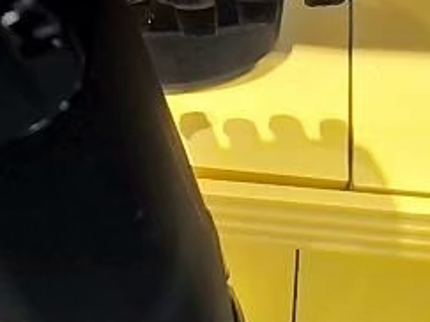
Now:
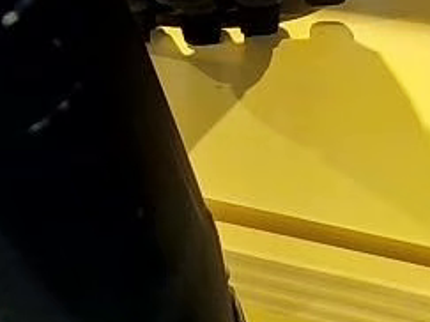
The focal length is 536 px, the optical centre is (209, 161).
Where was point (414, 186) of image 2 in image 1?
[275, 135]
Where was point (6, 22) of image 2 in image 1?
on the gripper
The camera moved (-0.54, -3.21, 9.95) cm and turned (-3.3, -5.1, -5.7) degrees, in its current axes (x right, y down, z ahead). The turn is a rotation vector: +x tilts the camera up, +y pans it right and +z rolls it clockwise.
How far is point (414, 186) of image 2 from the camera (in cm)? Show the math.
In image 1: (275, 135)
Lens distortion: small
Without the rotation = (275, 135) rotated by (3.3, 5.1, 5.7) degrees = (328, 113)
Disparity in x = 328 - 414 = -86 px
Pixels from centre = 328 - 209 = 119 px
Depth = (focal length * move right - pixels from centre * move ahead) / disparity = (536 * (-0.54) - 119 * 9.95) / (-86) = (-289.44 - 1184.05) / (-86) = -1473.49 / (-86) = 17.1 cm
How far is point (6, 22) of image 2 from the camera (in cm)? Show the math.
In image 1: it moves with the camera, so can't triangulate
Estimated depth: about 5.7 cm
